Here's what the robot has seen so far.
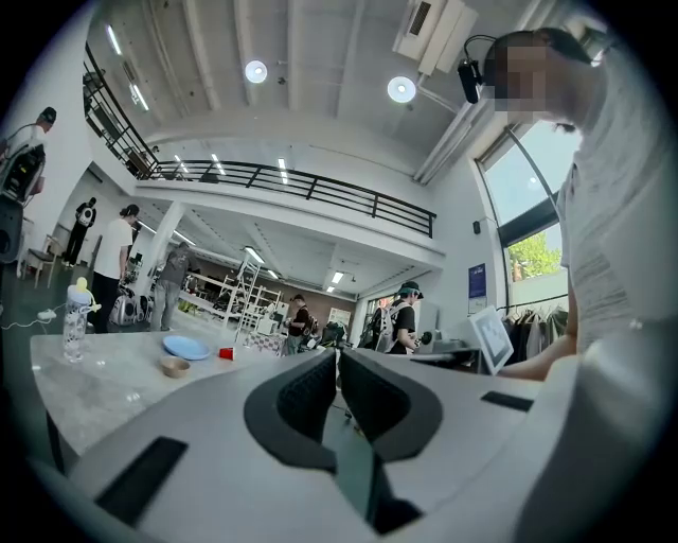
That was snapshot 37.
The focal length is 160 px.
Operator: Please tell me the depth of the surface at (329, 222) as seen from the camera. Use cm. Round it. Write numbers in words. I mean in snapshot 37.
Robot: two hundred fifty-four centimetres
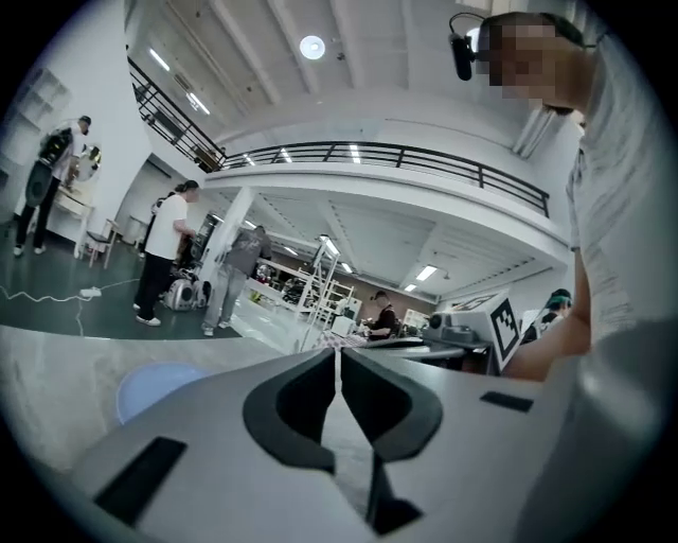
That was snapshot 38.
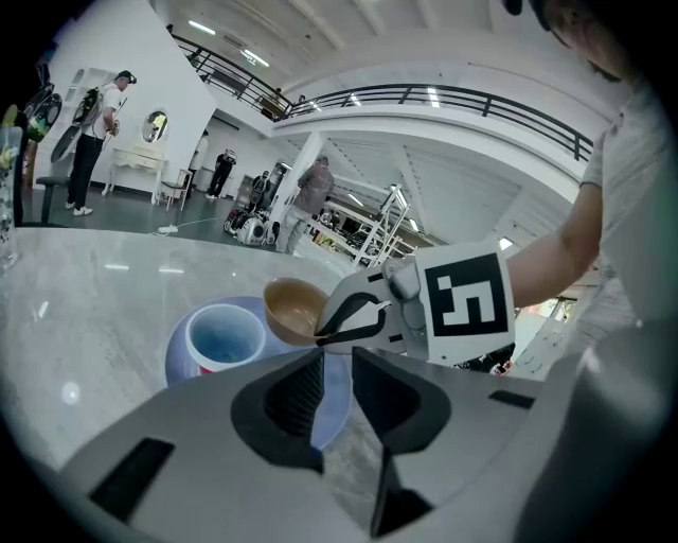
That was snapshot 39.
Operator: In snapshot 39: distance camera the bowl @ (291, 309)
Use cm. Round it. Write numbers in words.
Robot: twenty-four centimetres
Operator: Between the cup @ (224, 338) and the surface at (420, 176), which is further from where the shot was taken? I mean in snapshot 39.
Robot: the surface at (420, 176)
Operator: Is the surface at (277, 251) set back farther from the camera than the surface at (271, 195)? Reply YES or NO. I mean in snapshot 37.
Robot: YES
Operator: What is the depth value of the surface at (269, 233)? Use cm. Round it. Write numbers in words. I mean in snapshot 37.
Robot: three hundred fifty-six centimetres
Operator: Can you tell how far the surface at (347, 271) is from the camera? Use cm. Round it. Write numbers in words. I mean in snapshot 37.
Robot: four hundred sixty-three centimetres
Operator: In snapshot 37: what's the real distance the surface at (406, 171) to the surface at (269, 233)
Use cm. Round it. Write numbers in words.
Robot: three hundred sixty-six centimetres
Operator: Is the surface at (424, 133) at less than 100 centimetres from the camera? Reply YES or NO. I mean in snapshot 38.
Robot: NO
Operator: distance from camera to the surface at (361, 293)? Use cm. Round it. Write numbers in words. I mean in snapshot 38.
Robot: five hundred forty-two centimetres
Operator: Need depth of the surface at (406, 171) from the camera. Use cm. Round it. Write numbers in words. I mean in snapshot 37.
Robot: three hundred forty-one centimetres
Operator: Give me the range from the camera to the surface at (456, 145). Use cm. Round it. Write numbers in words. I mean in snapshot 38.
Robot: two hundred two centimetres
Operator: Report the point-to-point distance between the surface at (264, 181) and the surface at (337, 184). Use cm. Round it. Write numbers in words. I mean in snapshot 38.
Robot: one hundred forty-six centimetres
